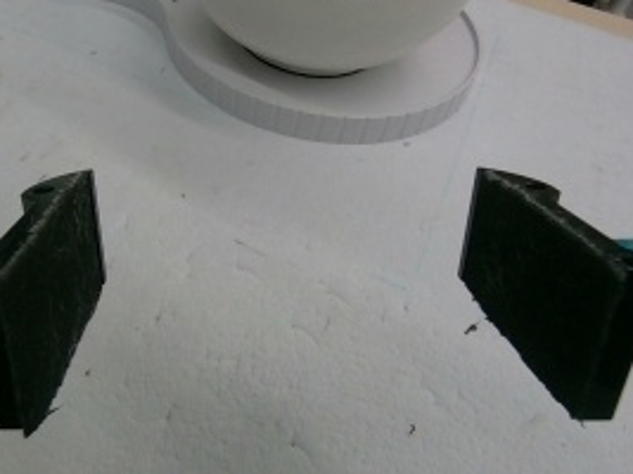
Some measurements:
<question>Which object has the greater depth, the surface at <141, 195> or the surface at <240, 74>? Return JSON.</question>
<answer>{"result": "surface at <240, 74>"}</answer>
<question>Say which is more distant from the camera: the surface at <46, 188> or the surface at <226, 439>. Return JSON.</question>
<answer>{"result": "surface at <226, 439>"}</answer>
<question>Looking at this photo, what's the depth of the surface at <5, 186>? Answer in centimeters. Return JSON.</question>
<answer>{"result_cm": 18.8}</answer>
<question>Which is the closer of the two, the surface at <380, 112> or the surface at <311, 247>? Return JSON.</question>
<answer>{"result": "surface at <311, 247>"}</answer>
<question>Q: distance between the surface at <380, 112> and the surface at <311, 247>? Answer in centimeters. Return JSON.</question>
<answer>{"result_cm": 7.7}</answer>
